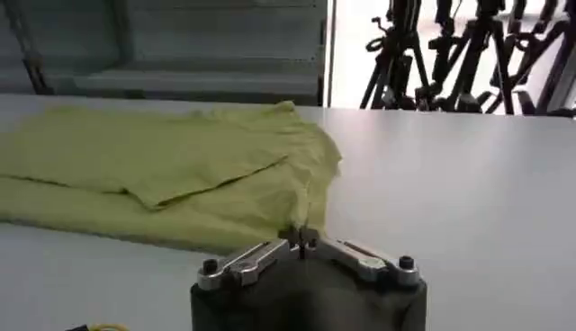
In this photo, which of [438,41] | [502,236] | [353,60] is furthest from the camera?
[353,60]

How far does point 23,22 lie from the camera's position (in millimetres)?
928

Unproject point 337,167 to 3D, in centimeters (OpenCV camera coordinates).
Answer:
(5.4, -0.4, 34.6)

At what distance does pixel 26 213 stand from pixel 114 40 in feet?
4.239

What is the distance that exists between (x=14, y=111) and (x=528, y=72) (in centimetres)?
150.9

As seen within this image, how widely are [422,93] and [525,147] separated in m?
0.678

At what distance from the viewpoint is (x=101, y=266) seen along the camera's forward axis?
0.715 ft

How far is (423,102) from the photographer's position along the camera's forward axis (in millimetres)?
1018

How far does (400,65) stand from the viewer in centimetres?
89.4

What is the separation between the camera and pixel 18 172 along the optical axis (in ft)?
1.126

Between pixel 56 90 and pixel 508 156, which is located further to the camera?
pixel 56 90

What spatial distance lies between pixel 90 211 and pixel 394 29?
101.0 cm

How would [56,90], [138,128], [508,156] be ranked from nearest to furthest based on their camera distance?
[508,156]
[138,128]
[56,90]

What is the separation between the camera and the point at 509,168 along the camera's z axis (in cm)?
34.1

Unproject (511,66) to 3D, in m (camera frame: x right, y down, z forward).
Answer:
(0.846, -0.404, 1.133)

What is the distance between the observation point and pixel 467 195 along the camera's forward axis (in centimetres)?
29.4

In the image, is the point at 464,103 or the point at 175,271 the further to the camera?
the point at 464,103

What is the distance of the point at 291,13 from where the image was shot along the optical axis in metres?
1.184

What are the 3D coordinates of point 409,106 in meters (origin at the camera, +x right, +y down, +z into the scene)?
(0.395, -0.218, 1.000)

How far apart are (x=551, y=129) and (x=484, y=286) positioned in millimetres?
385

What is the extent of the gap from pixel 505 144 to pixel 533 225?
0.185m

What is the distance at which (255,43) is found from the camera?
1261mm

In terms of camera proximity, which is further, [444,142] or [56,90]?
[56,90]
